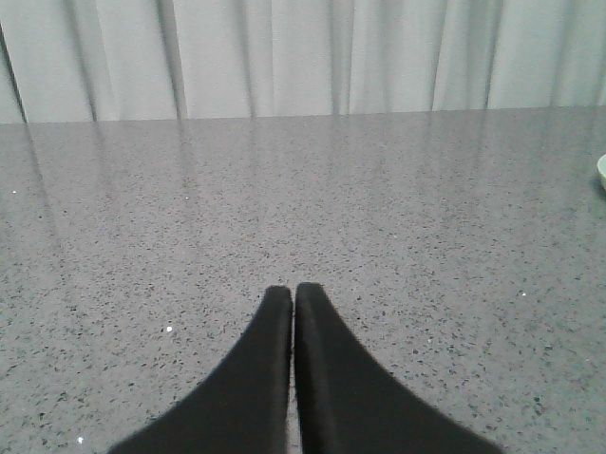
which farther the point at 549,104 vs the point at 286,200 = point at 549,104
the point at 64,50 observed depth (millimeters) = 668
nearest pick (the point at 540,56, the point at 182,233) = point at 182,233
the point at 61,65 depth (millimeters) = 675
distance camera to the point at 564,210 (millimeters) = 414
